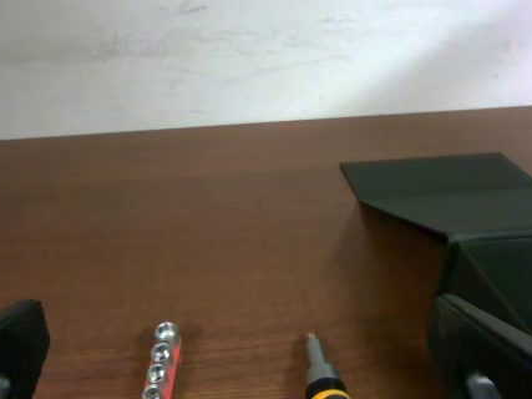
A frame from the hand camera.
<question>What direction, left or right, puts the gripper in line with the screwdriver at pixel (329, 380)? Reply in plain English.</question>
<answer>To center on the screwdriver at pixel (329, 380), the arm must translate right.</answer>
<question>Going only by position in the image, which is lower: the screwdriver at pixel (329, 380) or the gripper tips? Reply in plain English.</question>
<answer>In the image, the screwdriver at pixel (329, 380) appears lower than the gripper tips.</answer>
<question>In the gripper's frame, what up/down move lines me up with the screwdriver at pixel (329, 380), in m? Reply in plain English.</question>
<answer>In the gripper's frame, the vertical correction needed to align with the screwdriver at pixel (329, 380) is 0.139 m down.</answer>
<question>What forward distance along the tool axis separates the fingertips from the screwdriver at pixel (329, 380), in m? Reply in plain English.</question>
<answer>The screwdriver at pixel (329, 380) lies ahead of the gripper tips, along the gripper axis, by 0.088 m.</answer>
